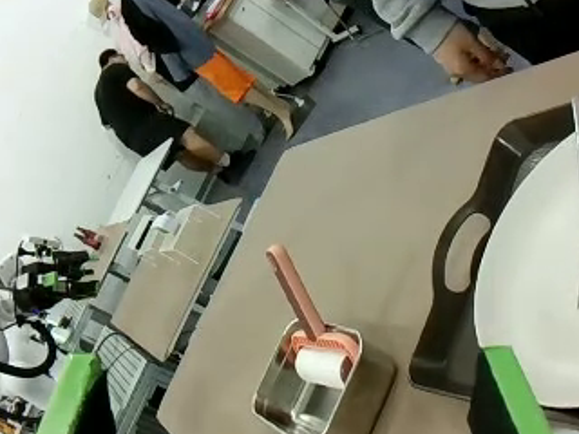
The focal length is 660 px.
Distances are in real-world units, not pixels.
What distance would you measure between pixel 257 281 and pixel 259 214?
0.648 ft

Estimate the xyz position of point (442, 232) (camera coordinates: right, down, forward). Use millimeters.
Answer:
(153, 16, 650)

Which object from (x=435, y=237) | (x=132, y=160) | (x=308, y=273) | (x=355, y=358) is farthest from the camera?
(x=132, y=160)

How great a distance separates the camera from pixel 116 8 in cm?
406.6

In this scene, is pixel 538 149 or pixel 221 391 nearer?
pixel 538 149

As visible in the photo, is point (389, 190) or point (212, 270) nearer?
point (389, 190)

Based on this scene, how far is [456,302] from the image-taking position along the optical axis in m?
0.60

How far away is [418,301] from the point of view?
0.68 metres

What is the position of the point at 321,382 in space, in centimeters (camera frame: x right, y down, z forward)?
(3.4, 17.9, 69.8)

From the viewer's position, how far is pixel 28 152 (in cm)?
461.7

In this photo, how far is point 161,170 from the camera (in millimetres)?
4238

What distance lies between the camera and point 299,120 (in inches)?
171.59

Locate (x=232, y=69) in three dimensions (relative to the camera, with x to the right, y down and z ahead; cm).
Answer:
(-37.5, -96.0, 421.5)

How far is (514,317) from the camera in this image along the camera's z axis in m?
0.52

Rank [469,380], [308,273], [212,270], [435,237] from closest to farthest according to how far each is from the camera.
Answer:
[469,380] < [435,237] < [308,273] < [212,270]

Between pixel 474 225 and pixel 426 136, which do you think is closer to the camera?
pixel 474 225

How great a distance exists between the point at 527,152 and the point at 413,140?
0.832ft

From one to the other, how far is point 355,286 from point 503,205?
0.811ft

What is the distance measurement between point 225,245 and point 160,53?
2.23m

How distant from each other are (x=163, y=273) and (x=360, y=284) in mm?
1819

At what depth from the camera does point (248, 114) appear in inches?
185.67

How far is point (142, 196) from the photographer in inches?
163.26

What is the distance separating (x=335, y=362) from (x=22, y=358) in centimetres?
86.1
